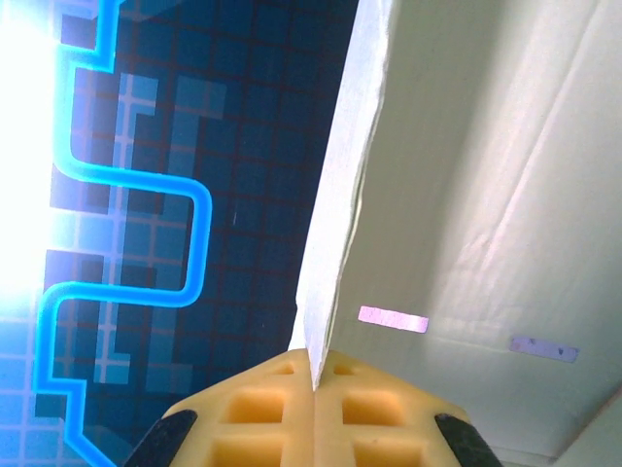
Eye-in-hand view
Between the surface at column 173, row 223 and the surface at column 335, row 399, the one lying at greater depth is the surface at column 173, row 223.
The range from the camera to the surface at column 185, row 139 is 14.4 inches.
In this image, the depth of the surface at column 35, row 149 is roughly 13.6 inches.
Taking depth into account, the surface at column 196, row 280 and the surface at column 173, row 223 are 2.5 inches apart.
